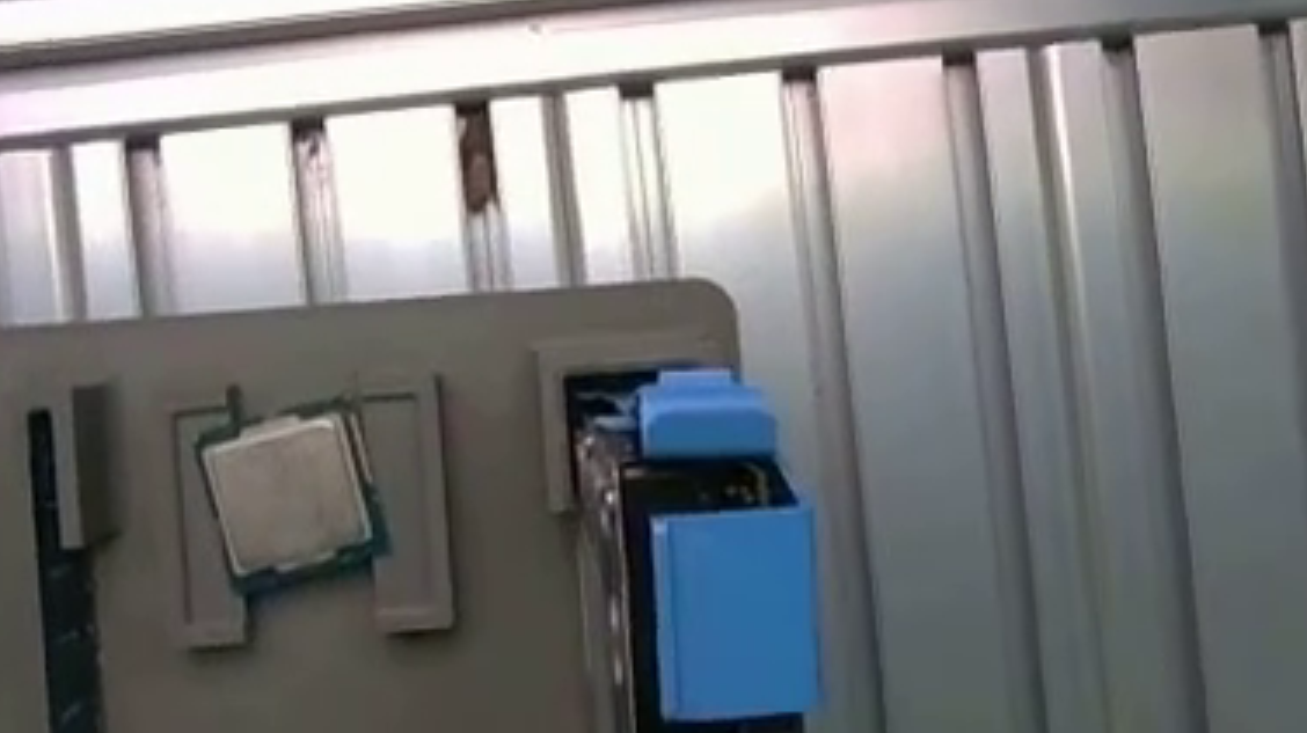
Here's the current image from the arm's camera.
[request] Which way would a fan aimed from the disk at the processor chip located at (290, 491) push the air, left or right as seen by the camera?
(A) right (B) left
[reply] B
[request] If a grayscale depth render shows close things white and distant things black, which would be blacker, the processor chip located at (290, 491) or the disk?
(A) the processor chip (B) the disk
[reply] A
[request] After the processor chip located at (290, 491) and the disk trade places, the disk ends up on which side of where it started in the image, left or right?
(A) right (B) left
[reply] B
[request] A rangefinder aimed at the disk accidentally measured the processor chip located at (290, 491) instead. Is the resulting reading for the disk too high or too low?
(A) too high (B) too low
[reply] A
